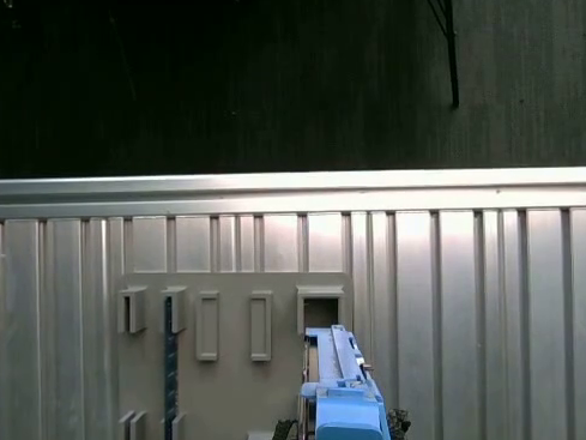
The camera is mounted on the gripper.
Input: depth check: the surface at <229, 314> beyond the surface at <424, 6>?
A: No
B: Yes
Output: A
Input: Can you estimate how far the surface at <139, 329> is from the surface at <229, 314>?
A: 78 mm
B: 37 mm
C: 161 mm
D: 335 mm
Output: A
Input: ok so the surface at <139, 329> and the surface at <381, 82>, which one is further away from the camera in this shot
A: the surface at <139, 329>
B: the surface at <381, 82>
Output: B
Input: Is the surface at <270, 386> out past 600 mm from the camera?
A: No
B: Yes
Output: A
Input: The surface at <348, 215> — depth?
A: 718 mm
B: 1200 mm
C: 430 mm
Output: C
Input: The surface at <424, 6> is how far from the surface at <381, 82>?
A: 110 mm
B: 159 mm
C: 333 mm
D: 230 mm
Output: D
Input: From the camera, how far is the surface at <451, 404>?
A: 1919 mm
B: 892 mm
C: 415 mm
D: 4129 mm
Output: C
